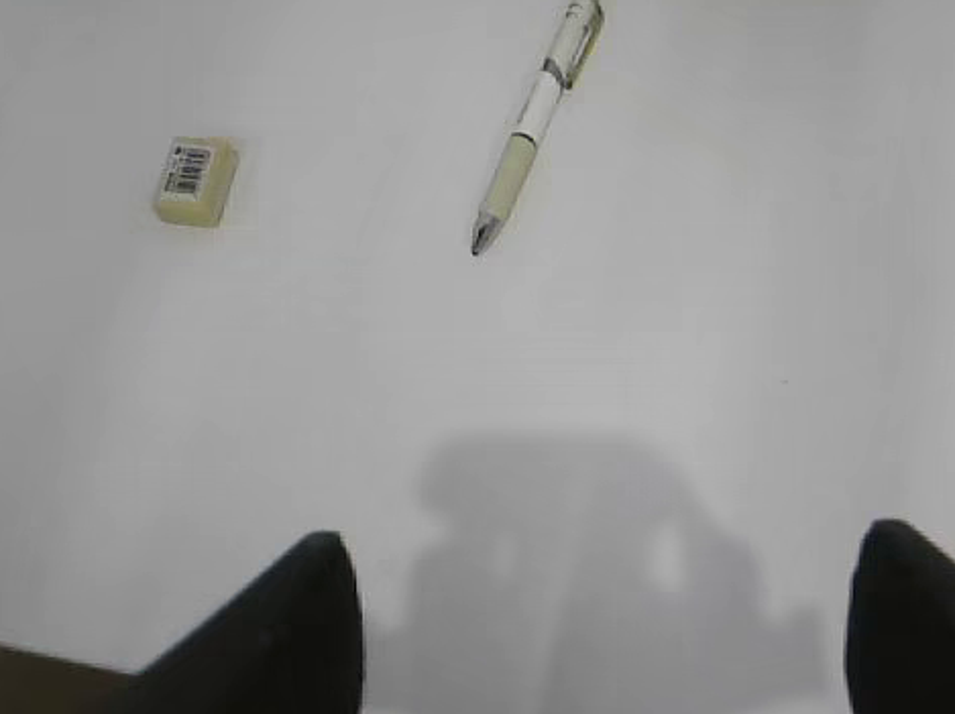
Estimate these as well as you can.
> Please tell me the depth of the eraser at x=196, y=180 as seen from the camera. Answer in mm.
367 millimetres
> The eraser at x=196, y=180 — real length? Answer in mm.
34 millimetres
